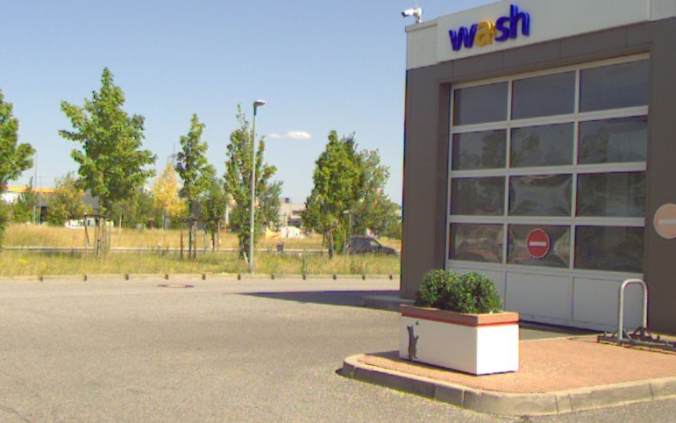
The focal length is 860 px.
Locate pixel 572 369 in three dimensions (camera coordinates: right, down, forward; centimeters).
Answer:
(193, 127, 755)

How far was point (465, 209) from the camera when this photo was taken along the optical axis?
13.8 meters

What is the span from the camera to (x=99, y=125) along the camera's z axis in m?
29.2

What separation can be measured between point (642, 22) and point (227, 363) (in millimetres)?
6798

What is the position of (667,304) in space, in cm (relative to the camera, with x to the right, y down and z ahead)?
(388, 108, 1097)

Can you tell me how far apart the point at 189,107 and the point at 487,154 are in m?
19.9

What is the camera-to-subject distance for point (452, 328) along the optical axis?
300 inches

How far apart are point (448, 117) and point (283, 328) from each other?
6173 millimetres

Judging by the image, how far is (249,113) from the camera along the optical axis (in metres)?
26.4

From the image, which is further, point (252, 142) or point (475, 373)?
point (252, 142)

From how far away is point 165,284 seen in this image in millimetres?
17560

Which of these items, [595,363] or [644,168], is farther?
[644,168]

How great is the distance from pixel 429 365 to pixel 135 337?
150 inches

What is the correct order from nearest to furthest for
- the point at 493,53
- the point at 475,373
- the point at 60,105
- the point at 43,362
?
the point at 475,373, the point at 43,362, the point at 493,53, the point at 60,105

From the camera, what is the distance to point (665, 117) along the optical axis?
11032mm

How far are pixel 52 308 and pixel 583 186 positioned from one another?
1041 cm

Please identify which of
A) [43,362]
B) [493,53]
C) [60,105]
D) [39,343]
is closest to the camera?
[43,362]

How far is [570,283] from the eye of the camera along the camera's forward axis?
12294mm

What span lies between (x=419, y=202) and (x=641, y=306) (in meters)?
4.13

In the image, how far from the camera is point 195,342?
30.6 feet

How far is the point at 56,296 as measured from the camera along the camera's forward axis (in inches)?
557

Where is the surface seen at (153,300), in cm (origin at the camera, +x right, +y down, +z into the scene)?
(-304, 139, 1385)

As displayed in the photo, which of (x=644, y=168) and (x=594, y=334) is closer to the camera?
(x=594, y=334)
